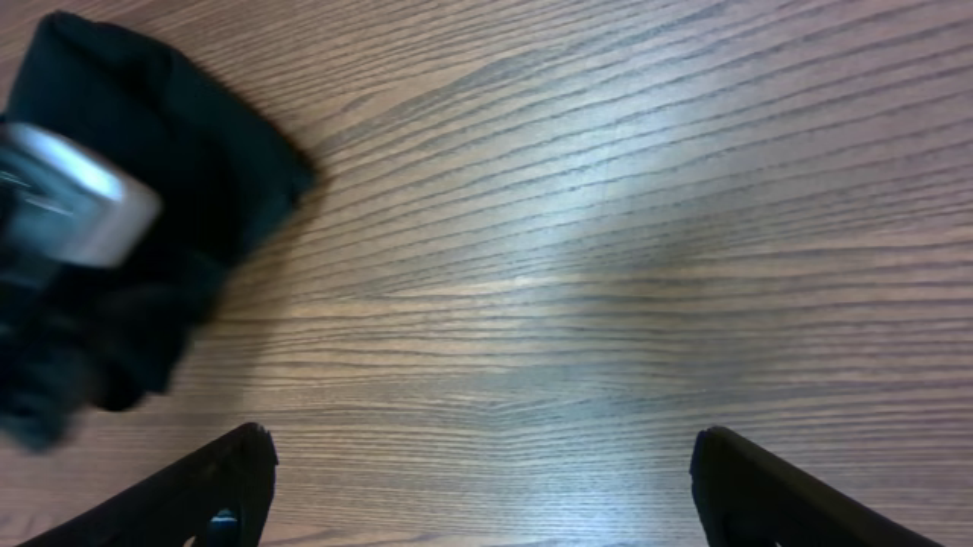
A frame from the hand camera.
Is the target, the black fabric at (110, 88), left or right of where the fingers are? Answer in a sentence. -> Relative to the end effector, the black fabric at (110, 88) falls on the left.
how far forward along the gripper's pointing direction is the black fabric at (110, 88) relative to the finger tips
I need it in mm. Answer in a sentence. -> The approach-axis offset between the TCP and the black fabric at (110, 88) is 244mm.
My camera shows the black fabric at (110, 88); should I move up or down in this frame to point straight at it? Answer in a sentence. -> To face the black fabric at (110, 88) head-on, the arm should shift in its camera frame up.
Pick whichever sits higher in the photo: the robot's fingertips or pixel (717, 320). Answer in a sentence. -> In the photo, pixel (717, 320) appears higher than the robot's fingertips.
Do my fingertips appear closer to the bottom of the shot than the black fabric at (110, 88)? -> Yes.
